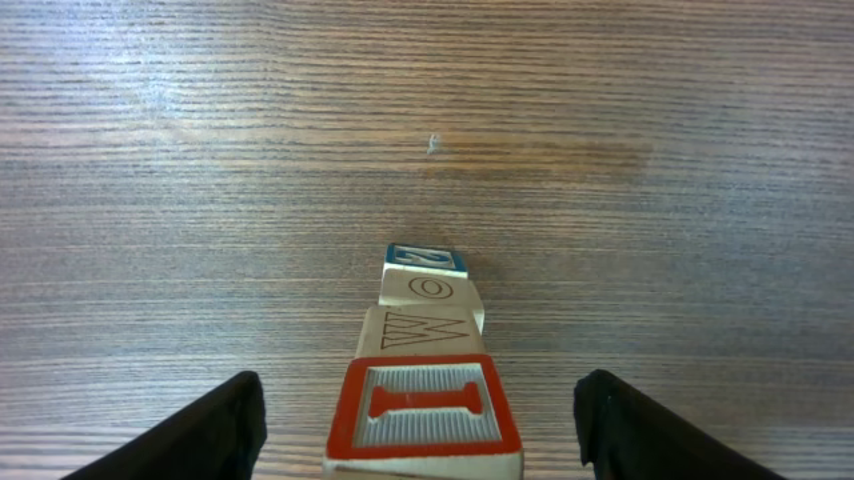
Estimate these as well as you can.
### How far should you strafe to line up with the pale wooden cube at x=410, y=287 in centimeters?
Left 0.5 cm.

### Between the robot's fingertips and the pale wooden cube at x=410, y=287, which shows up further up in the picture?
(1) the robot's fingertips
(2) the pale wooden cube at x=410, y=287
2

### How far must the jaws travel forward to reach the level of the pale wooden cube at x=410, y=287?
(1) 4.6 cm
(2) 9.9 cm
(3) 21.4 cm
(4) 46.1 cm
1

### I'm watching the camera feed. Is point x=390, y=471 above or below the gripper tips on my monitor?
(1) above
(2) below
2

